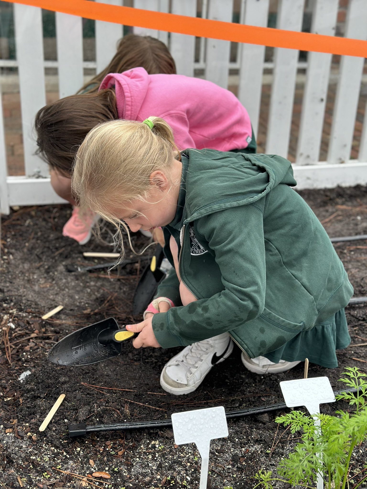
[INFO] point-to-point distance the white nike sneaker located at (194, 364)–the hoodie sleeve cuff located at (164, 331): 0.23 m
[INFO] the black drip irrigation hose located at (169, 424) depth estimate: 1.54 m
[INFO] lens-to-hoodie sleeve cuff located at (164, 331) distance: 1.47 m
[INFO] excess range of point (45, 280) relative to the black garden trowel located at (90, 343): 0.34 m
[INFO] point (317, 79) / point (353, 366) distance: 1.03 m
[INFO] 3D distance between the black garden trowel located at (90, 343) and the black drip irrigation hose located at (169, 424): 0.27 m
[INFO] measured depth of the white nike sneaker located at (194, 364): 1.66 m
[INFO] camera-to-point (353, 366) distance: 1.69 m
